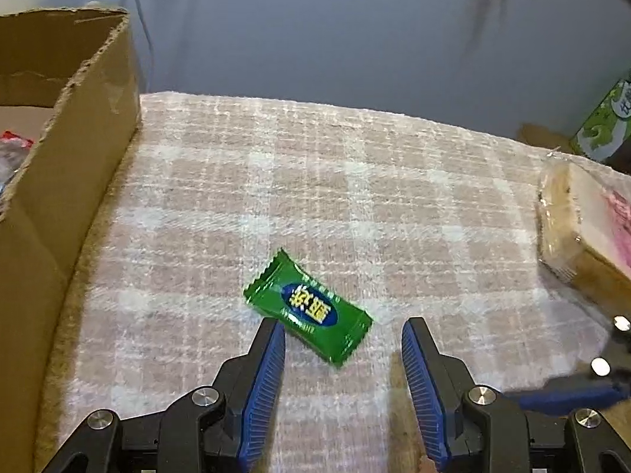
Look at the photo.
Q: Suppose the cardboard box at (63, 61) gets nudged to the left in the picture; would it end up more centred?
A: no
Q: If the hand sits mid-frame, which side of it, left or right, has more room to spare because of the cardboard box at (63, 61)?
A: right
